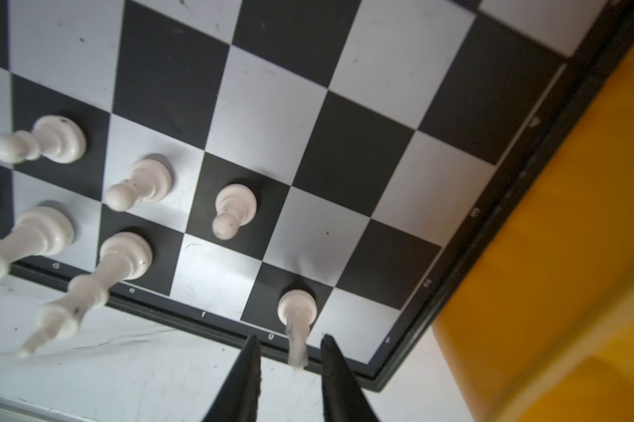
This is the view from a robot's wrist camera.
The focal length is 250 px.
Prompt: From the wrist camera view, how far is the yellow tray near (x=561, y=266) from the fingertips? Use a full sentence.
Response: The separation between the fingertips and the yellow tray near (x=561, y=266) measures 9.5 centimeters.

Prompt: From the wrist camera view, how far is the board near (x=331, y=123) from the fingertips? Use a full sentence.
Response: The separation between the fingertips and the board near (x=331, y=123) measures 8.1 centimeters.

